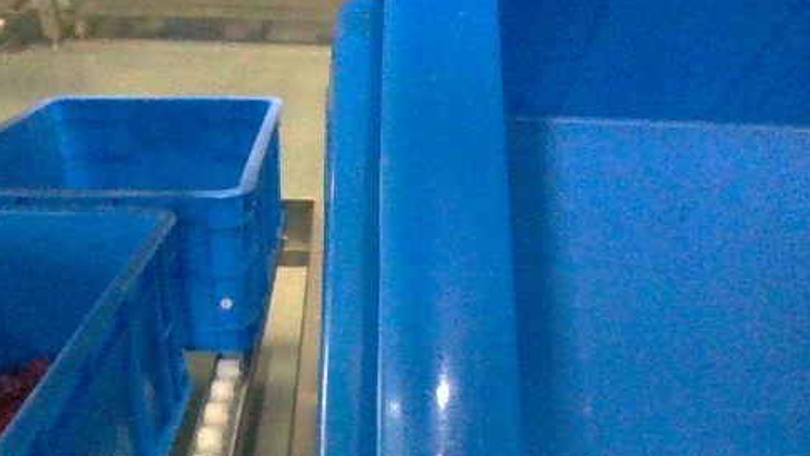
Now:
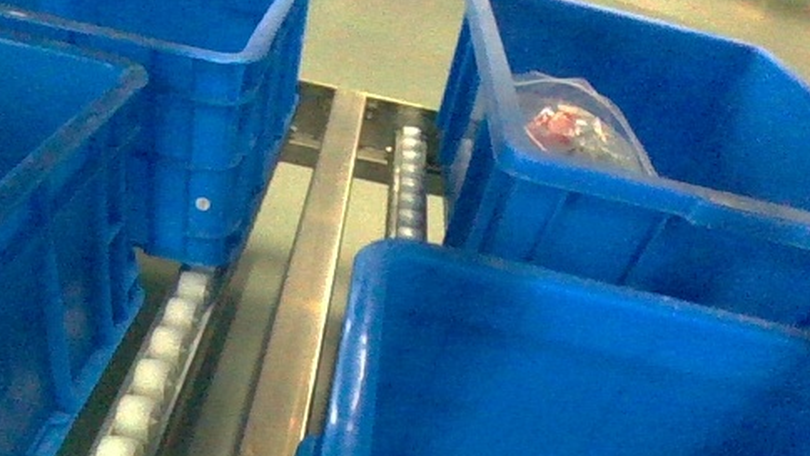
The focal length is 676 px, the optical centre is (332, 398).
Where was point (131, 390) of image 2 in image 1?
[197, 450]
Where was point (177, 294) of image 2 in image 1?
[218, 377]
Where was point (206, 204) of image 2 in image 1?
[229, 303]
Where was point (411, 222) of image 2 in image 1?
hidden
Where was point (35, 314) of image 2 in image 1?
[127, 394]
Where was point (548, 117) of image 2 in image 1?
hidden
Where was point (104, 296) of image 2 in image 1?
[167, 382]
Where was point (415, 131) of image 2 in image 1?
hidden
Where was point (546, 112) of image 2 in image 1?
hidden
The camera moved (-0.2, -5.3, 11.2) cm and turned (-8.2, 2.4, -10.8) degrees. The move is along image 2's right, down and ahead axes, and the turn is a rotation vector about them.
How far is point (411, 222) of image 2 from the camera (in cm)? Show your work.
In image 1: hidden, so can't triangulate
Estimated depth ≈ 69.7 cm
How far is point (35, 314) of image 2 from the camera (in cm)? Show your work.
In image 1: (127, 394)
Lens distortion: small
Corrected for the turn = (127, 394) rotated by (8.2, -2.4, 10.8) degrees = (106, 254)
Disparity in x = 106 - 35 = 71 px
Pixels from centre = 106 - 332 = -226 px
Depth = (focal length · move right - pixels from centre · move ahead) / disparity = (676 · (-0.2) - (-226) · 11.2) / 71 = (-135.2 - (-2531.2)) / 71 = 2396 / 71 = 33.7 cm
